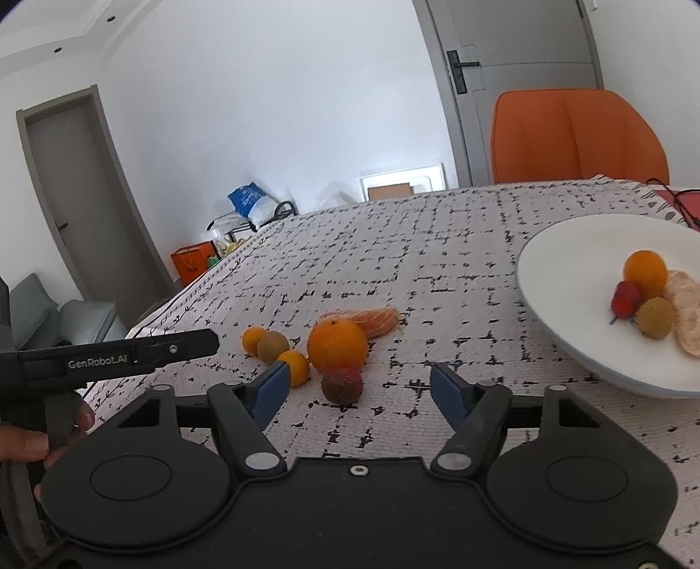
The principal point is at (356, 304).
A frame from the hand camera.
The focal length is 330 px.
(1) quick one: x, y, z of the peeled citrus segment from the camera in m? axes x right, y down, z forward.
Solution: [0.010, 0.022, 0.236]
